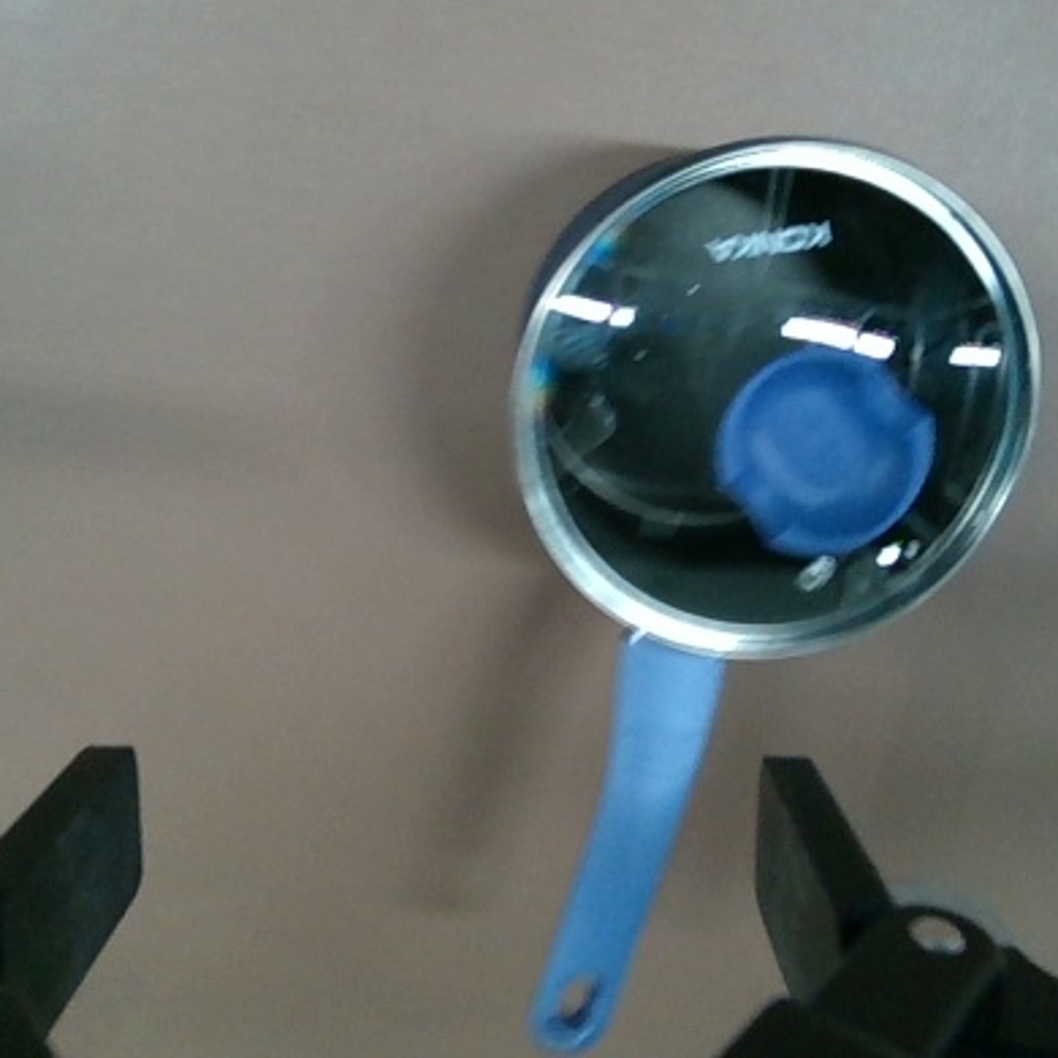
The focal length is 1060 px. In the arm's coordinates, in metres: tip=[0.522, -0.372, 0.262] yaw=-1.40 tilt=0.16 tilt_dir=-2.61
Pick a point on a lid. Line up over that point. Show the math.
Lid: pixel (644, 340)
Spot straight below the gripper: (452, 418)
Gap right in the picture ~ 0.070 m
Gap up in the picture ~ 0.037 m
Picture right, in the arm's axes = (cos(yaw), sin(yaw)) = (cos(-1.40), sin(-1.40)) = (0.170, -0.985)
Picture up, in the arm's axes = (-sin(yaw), cos(yaw)) = (0.985, 0.170)
Move = gap right * picture right + gap up * picture up = 0.070 * (0.170, -0.985) + 0.037 * (0.985, 0.170) = (0.048, -0.063) m
Target = tip + move = (0.522, -0.372) + (0.048, -0.063) = (0.570, -0.435) m
Length of the move = sqrt(0.048**2 + (-0.063)**2) = 0.079 m
Lined up already (within 0.02 m)? 0.079 >= 0.02, so no
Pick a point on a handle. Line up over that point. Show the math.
Handle: pixel (628, 855)
Spot straight below the gripper: (452, 418)
Gap right in the picture ~ 0.059 m
Gap up in the picture ~ -0.142 m
Picture right, in the arm's axes = (cos(yaw), sin(yaw)) = (cos(-1.40), sin(-1.40)) = (0.170, -0.985)
Picture up, in the arm's axes = (-sin(yaw), cos(yaw)) = (0.985, 0.170)
Move = gap right * picture right + gap up * picture up = 0.059 * (0.170, -0.985) + (-0.142) * (0.985, 0.170) = (-0.130, -0.082) m
Target = tip + move = (0.522, -0.372) + (-0.130, -0.082) = (0.392, -0.454) m
Length of the move = sqrt((-0.130)**2 + (-0.082)**2) = 0.154 m
Lined up already (within 0.02 m)? 0.154 >= 0.02, so no
